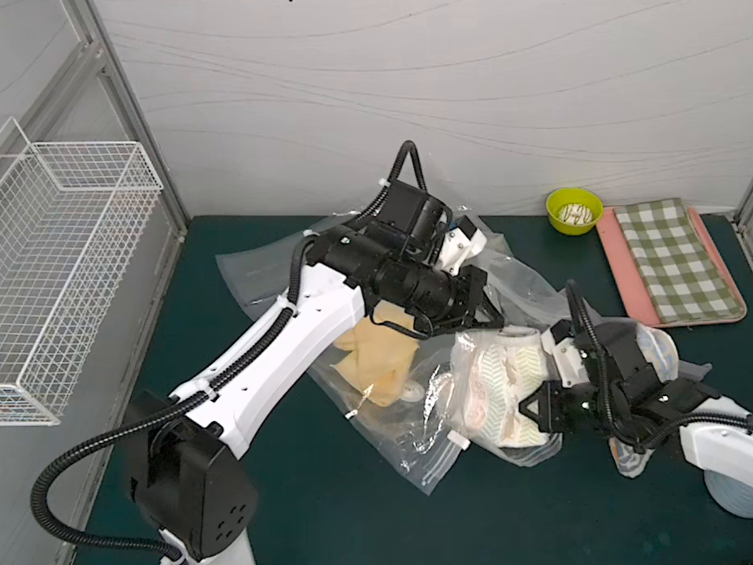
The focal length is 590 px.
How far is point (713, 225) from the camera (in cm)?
124.6
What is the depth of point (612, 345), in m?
0.665
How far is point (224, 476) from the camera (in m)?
0.442
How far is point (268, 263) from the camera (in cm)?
115.3
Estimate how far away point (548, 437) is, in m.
0.840
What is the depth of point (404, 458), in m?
0.743
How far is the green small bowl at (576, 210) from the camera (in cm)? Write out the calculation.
Opposite edges: (546, 210), (606, 210)
Physical size ≈ 12.0 cm
Size in the image = 606 - 546 = 60 px
Distance = focal length × physical size / size in the image = 590 × 12.0 / 60 = 118.0 cm
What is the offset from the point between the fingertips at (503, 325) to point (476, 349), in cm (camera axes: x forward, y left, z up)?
-4.0, 3.7, -2.5
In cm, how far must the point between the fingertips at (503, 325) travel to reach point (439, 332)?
9.2
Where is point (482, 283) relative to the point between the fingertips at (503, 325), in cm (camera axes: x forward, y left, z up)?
-7.2, 3.1, 5.5
